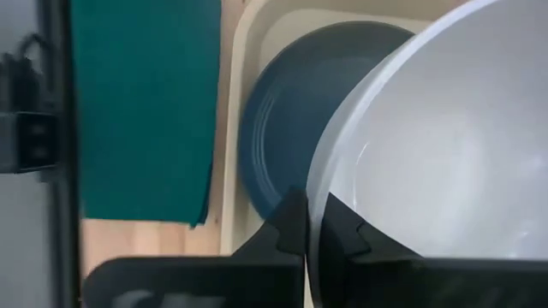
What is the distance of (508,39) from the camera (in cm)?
9.9

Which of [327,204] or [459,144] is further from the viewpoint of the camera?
[459,144]

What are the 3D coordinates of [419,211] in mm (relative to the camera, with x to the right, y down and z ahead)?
(69, 27, 131)

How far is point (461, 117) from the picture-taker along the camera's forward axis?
11.9 centimetres

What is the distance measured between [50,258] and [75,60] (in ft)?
0.592

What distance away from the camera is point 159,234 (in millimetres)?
253

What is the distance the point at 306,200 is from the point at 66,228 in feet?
0.851

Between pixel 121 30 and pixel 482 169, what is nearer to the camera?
pixel 482 169

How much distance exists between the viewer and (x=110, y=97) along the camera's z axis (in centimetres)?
23.1

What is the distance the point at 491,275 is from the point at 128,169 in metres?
0.256

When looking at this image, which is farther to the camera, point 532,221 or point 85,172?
point 85,172

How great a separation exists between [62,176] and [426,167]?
0.272 metres

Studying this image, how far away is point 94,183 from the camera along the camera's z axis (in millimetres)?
239

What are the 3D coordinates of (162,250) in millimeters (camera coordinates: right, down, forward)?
(-104, 89, 256)

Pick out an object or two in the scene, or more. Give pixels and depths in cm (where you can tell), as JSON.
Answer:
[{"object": "dark green napkin", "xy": [138, 103], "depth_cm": 23.2}, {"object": "round dark teal plate", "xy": [274, 128]}]

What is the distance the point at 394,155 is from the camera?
119 mm

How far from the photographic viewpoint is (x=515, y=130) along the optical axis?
121mm

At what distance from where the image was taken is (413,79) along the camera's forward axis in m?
0.102
